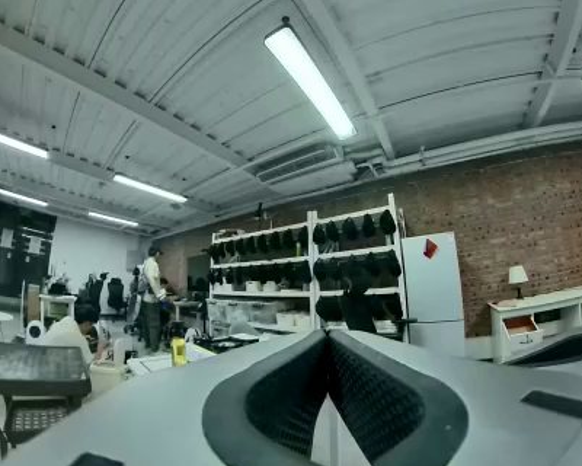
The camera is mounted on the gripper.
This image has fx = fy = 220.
What distance separates the point at (249,242) from the camera? Answer in a sentence. Seen from the camera, the point at (249,242) lies at a depth of 3.30 metres.
depth of the point at (413,184)
Answer in a sentence. The camera is separated from the point at (413,184) by 2.69 metres.
Tell which is farther away: the point at (371,201) or the point at (205,95). Answer in a sentence. Between the point at (371,201) and the point at (205,95), the one lying at greater depth is the point at (371,201).
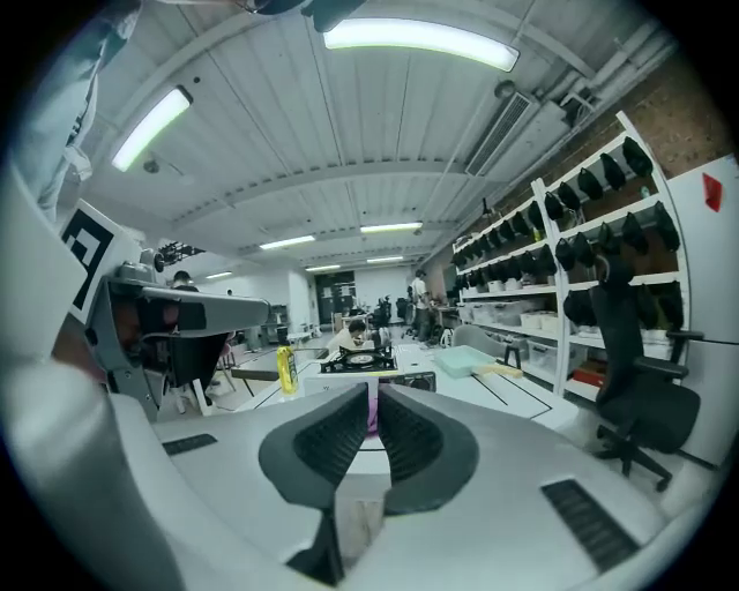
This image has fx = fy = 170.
What distance separates the point at (510,312) from the camera? Answer in a sentence. Seen from the camera, the point at (510,312) lies at a depth of 1.79 metres.
depth of the point at (359,358)
Answer in a sentence. The camera is separated from the point at (359,358) by 0.54 metres.
Tell which is farther away: the point at (483,174) or the point at (275,233). Answer in a sentence. Between the point at (483,174) and the point at (275,233), the one lying at greater depth is the point at (275,233).
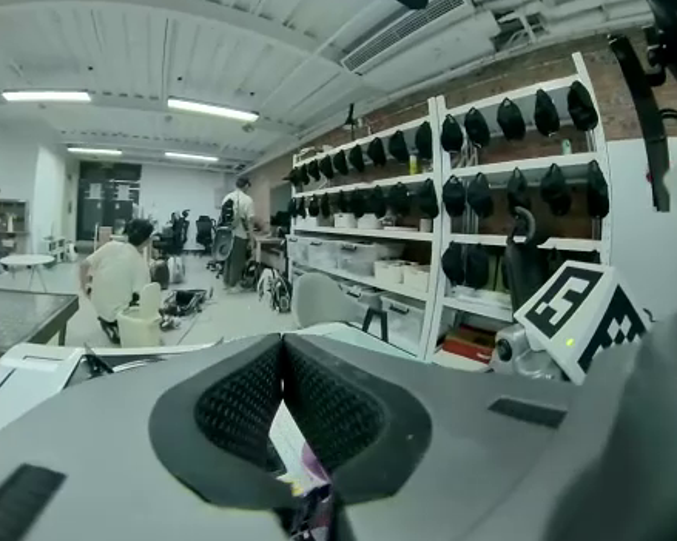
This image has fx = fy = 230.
What distance separates the point at (191,321) from the camera? Answer in a sentence. Seen from the camera, the point at (191,321) lies at a depth of 2.15 metres.
depth of the point at (392,122)
Answer in a sentence. The camera is separated from the point at (392,122) by 2.44 metres.
Tell which is farther away: the point at (245,327) or the point at (68,233). Answer in a sentence. Between the point at (245,327) and the point at (68,233), the one lying at greater depth is the point at (68,233).
